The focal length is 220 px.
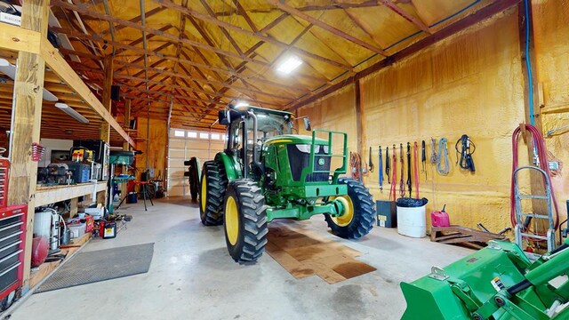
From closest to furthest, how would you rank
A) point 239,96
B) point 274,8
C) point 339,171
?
point 339,171 < point 274,8 < point 239,96

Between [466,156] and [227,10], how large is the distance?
541cm

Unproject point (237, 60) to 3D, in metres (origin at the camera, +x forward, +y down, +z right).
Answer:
(6.19, -2.85, -1.33)

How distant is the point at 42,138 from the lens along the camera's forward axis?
21.7 feet

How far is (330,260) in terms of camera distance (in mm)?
2512

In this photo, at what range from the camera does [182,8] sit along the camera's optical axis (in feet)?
10.9

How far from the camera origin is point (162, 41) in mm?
6438

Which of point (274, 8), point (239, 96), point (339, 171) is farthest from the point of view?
point (239, 96)

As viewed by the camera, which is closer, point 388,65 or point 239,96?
point 388,65

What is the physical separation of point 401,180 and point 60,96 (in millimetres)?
5614

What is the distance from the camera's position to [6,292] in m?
1.54

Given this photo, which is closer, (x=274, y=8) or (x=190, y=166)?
(x=274, y=8)

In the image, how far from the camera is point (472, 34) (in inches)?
134

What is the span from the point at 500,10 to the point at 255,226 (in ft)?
14.6

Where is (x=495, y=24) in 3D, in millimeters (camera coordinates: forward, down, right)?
(3182, -1983, 3088)

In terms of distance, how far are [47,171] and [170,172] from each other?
778 cm

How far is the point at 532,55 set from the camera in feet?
9.25

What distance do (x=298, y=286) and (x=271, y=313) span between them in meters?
0.43

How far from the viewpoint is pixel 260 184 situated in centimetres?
338

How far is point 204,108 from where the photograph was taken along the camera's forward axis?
8812 millimetres

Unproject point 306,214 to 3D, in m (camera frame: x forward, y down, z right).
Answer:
(2.79, 0.70, 0.28)

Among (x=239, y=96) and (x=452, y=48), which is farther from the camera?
(x=239, y=96)

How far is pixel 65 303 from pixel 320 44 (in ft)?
18.5
